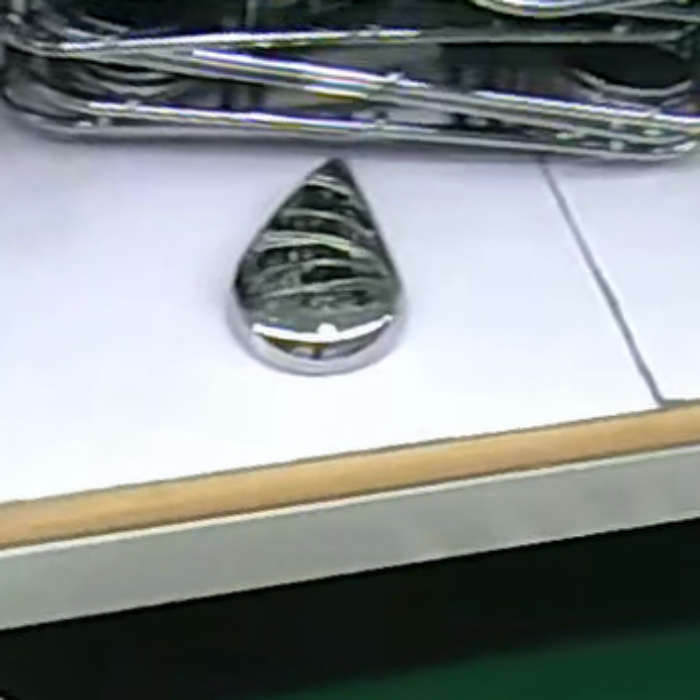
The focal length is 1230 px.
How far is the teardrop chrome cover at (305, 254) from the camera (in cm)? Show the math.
Opposite edges: (329, 158), (329, 374)
Real size: about 6.5 cm
Size in pixels = 374 - 158 = 216 px
Depth = focal length * real size / size in pixels = 1230 * 6.5 / 216 = 37.0 cm
